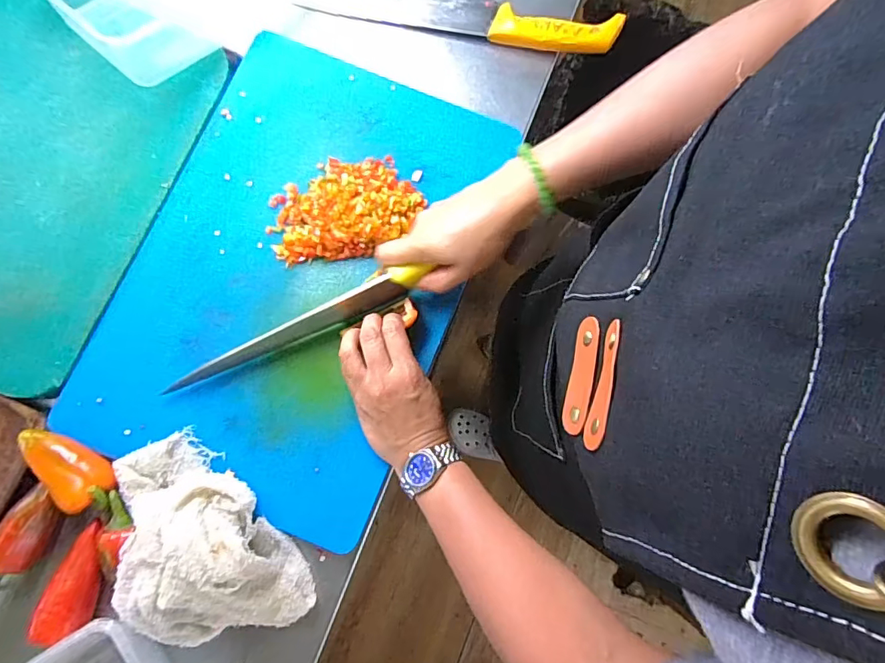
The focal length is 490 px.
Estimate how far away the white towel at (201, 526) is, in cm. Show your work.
Edges: (188, 430), (188, 648)
Actual size ~ 18.3 cm
Size in the image = 648 - 430 = 218 px
Depth = focal length * actual size / size in the image = 490 * 18.3 / 218 = 41.1 cm
